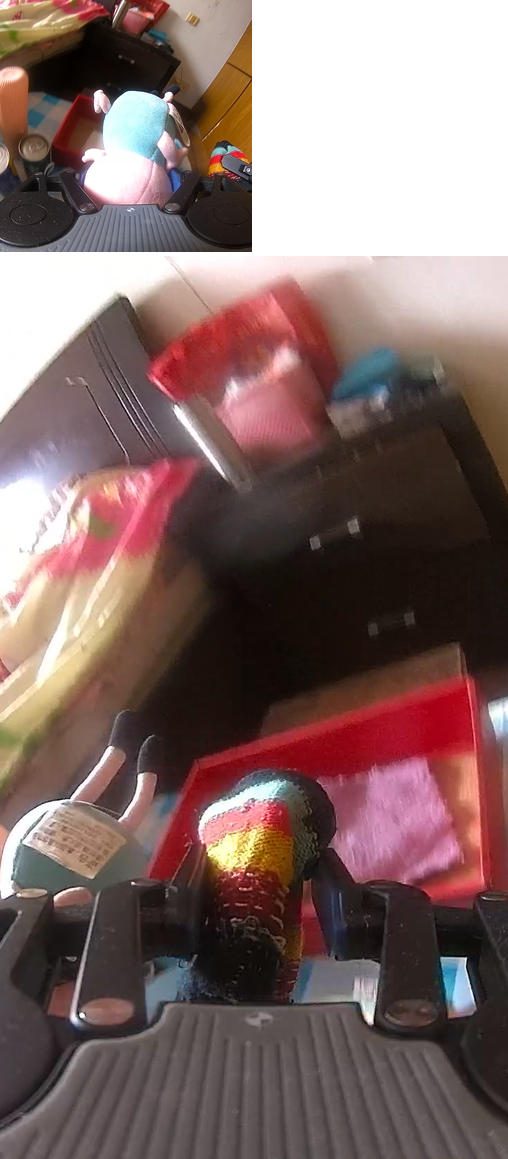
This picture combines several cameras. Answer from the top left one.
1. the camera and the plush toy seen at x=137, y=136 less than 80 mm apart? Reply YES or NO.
NO.
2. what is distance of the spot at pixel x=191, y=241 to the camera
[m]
It's 0.037 m away.
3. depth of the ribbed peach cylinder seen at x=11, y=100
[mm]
It's 150 mm away.
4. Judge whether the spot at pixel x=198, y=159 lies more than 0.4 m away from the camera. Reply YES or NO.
YES.
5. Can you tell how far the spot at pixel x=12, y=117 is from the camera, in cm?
That's 16.9 cm.
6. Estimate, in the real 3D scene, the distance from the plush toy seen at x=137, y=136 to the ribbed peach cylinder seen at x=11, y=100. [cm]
Close to 17.6 cm.
